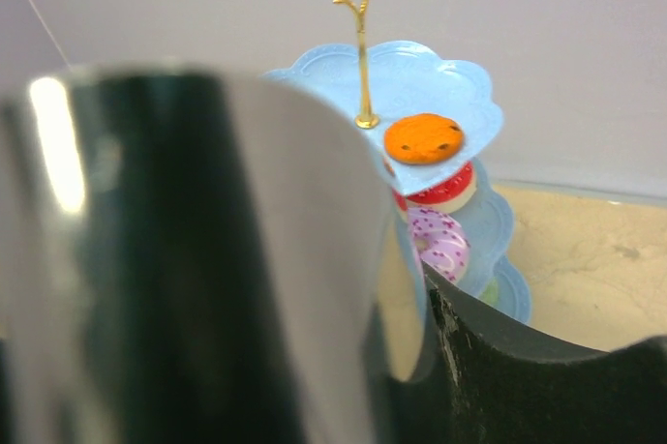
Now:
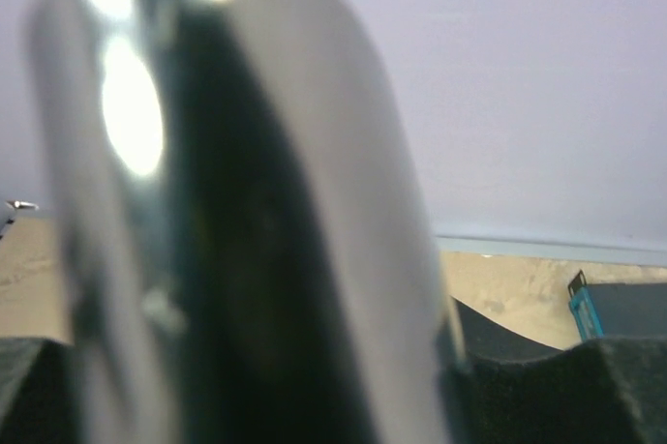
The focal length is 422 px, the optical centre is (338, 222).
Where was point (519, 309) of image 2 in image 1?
[660, 258]
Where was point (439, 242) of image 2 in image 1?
[556, 187]
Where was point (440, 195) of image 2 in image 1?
[566, 126]
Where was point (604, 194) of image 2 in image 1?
out of view
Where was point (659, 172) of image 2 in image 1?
out of view
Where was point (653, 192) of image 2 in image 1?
out of view
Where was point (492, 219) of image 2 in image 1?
[623, 162]
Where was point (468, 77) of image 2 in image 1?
out of view
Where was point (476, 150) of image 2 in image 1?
[623, 59]
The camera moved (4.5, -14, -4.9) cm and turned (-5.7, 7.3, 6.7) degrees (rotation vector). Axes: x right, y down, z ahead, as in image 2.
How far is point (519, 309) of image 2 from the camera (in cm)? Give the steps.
Same point in image 1: (660, 258)
Lens distortion: small
Without the rotation = (660, 258) rotated by (5.7, -7.3, -6.7) degrees = (582, 183)
Parallax in y = 183 − 309 = -126 px
Pixels from centre = 183 − 222 = -39 px
Depth = (focal length × move down − pixels from centre × move ahead) ÷ parallax = (422 × (-14) − (-39) × (-4.9)) ÷ (-126) = (-5908 − 191.1) ÷ (-126) = -6099.1 ÷ (-126) = 48.4 cm
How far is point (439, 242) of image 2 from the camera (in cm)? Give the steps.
Same point in image 1: (556, 187)
Lens distortion: small
Without the rotation = (556, 187) rotated by (5.7, -7.3, -6.7) degrees = (487, 126)
Parallax in y = 126 − 242 = -116 px
Pixels from centre = 126 − 222 = -96 px
Depth = (focal length × move down − pixels from centre × move ahead) ÷ parallax = (422 × (-14) − (-96) × (-4.9)) ÷ (-116) = (-5908 − 470.4) ÷ (-116) = -6378.4 ÷ (-116) = 55.0 cm
